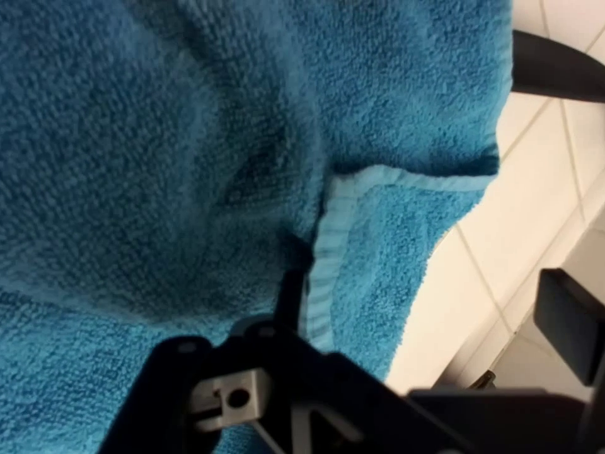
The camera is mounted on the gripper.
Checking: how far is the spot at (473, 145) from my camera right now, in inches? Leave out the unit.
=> 8.7
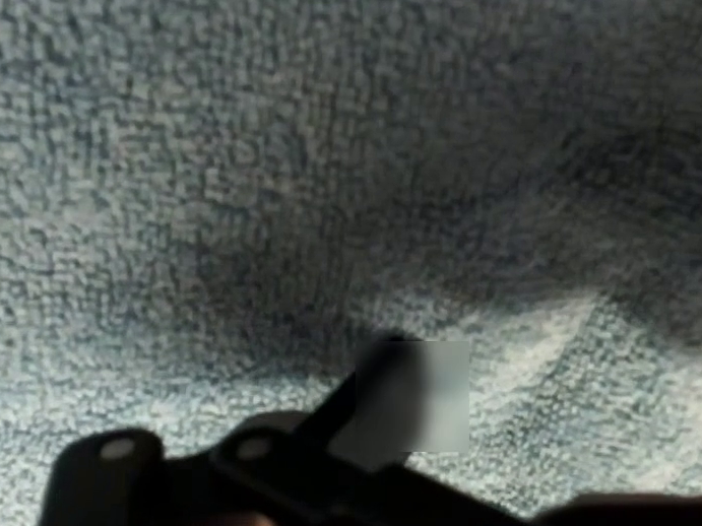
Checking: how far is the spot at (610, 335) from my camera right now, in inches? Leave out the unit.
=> 5.7
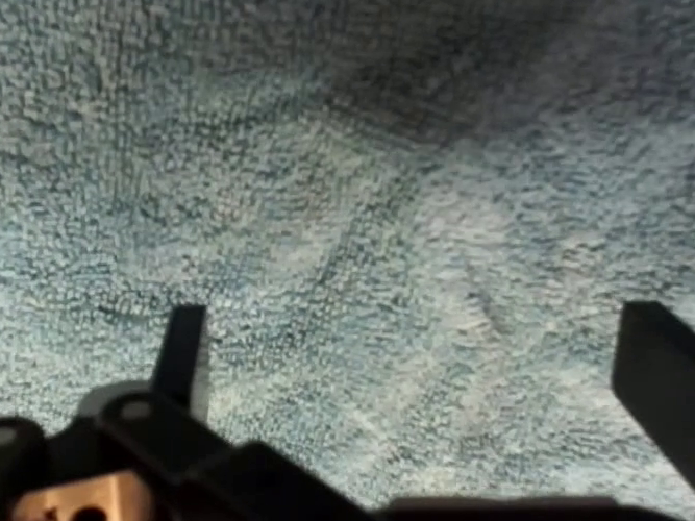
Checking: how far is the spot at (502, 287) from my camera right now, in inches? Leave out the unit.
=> 7.4
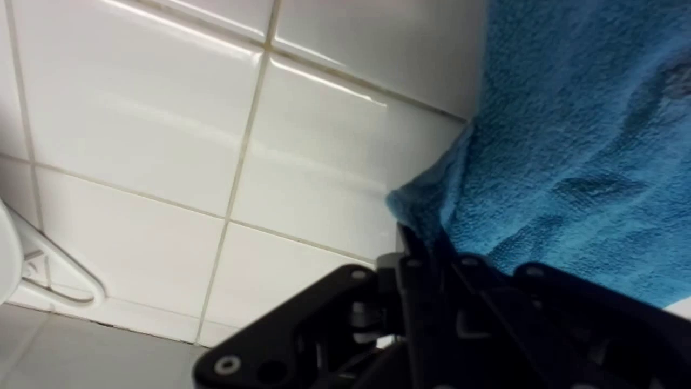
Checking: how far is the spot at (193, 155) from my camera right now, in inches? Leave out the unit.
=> 8.7
